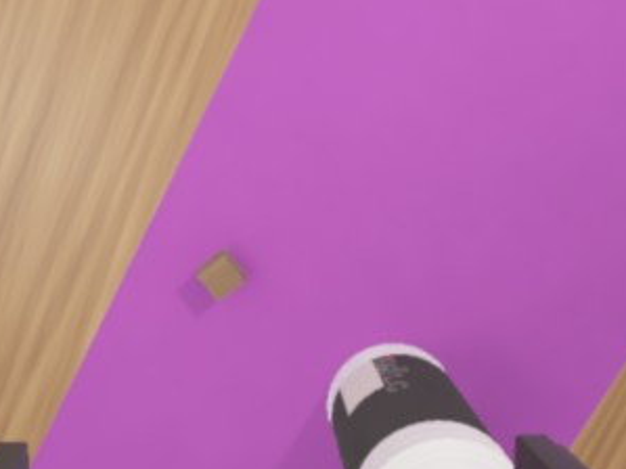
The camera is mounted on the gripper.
The depth at the block @ (220, 275) is 37.5 centimetres.
In camera coordinates, the spot at pixel (511, 333) has a depth of 41.5 centimetres.
In this image, the depth of the spot at pixel (329, 323) is roughly 40.4 centimetres.
Comparing the spot at pixel (417, 386) and the spot at pixel (513, 411), the more distant object is the spot at pixel (513, 411).
The segment joining the block @ (220, 275) and the spot at pixel (329, 323) has a length of 6.8 centimetres.
